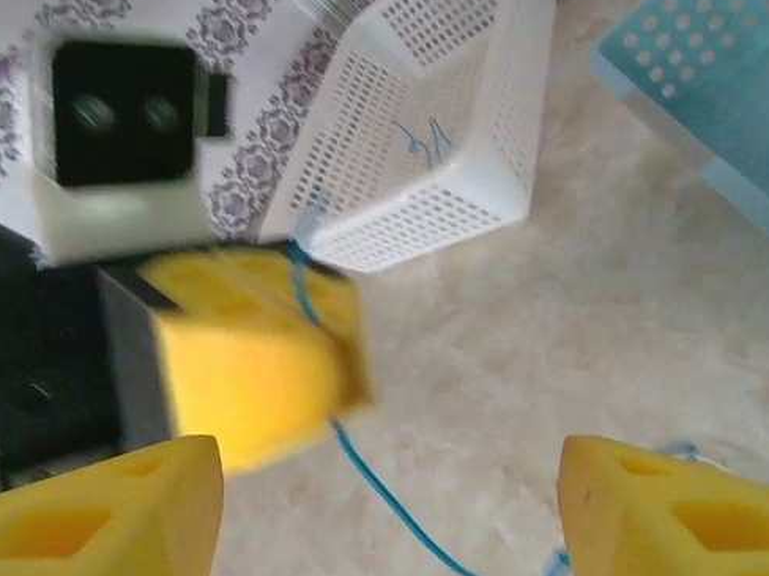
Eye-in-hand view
State the lateral offset of the blue basket at (757, 54) with respect to the gripper tips.
A) left 23 centimetres B) right 23 centimetres
B
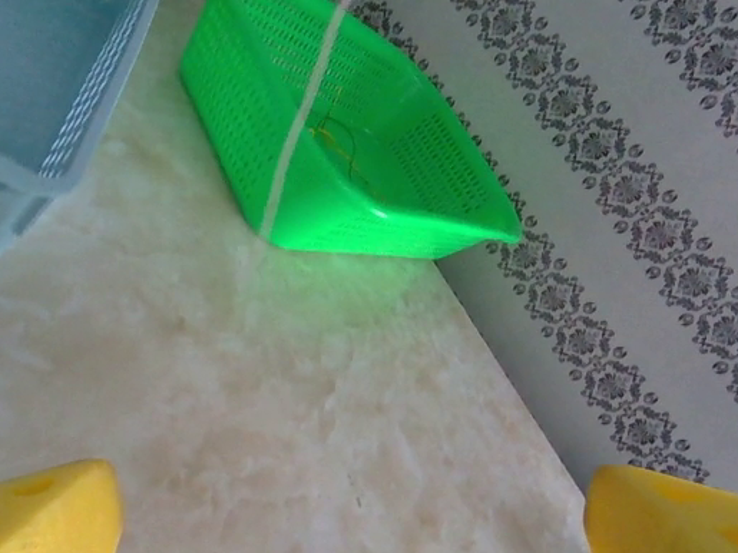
State the lateral offset of the blue basket at (22, 30) with respect to the gripper tips.
A) left 21 centimetres B) right 21 centimetres
A
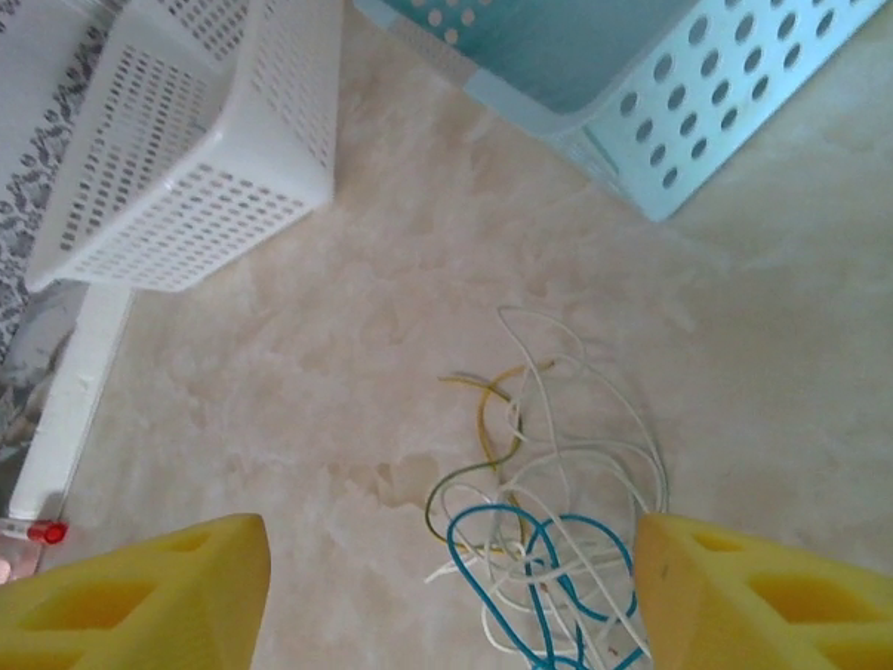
State the lateral offset of the white basket at (200, 150) with respect to the gripper tips.
A) left 13 centimetres B) right 13 centimetres
A
